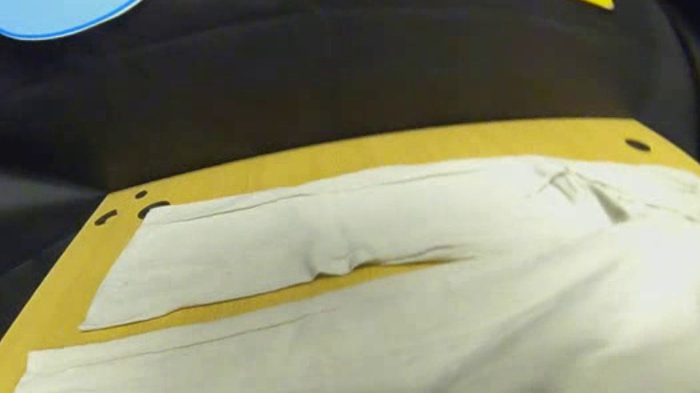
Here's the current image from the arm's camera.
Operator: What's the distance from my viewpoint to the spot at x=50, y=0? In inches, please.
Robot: 17.4 inches.
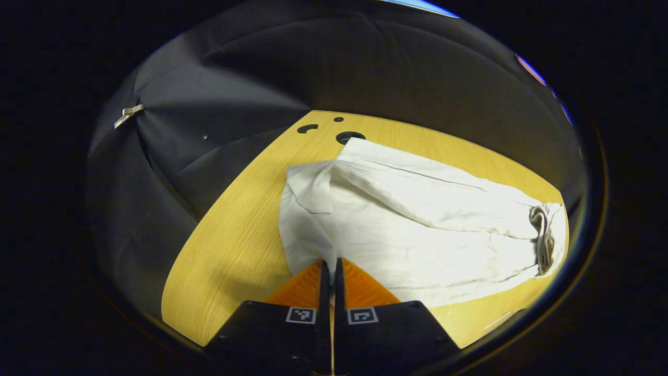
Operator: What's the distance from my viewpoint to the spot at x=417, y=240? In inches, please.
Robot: 6.0 inches.
